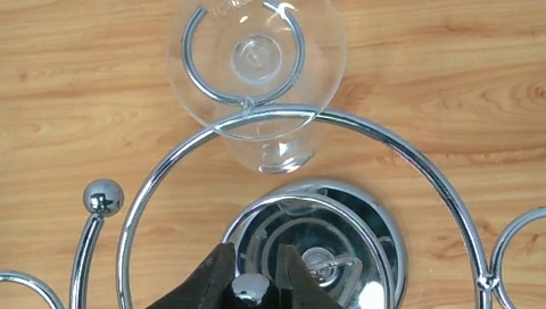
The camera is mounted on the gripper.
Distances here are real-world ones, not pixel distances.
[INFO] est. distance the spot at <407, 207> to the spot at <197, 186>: 182 mm
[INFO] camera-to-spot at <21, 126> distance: 457 mm
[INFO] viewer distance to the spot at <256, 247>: 396 mm
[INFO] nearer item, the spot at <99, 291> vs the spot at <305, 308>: the spot at <305, 308>
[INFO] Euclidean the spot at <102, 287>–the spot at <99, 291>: 4 mm
